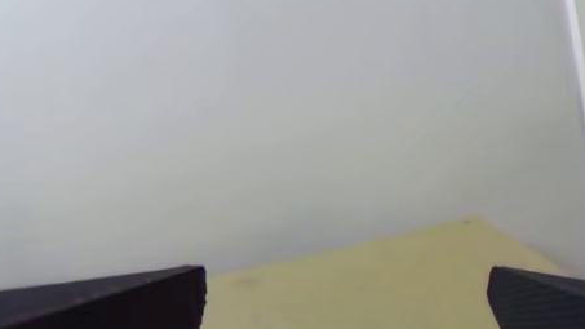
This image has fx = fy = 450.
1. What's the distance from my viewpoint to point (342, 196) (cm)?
63.8 centimetres
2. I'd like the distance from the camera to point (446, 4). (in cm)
59.6 centimetres
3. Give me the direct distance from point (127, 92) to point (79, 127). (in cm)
9.6 centimetres
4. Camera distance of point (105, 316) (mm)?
66 millimetres
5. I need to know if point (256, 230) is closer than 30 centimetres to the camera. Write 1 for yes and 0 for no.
0
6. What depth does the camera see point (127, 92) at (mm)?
606 millimetres
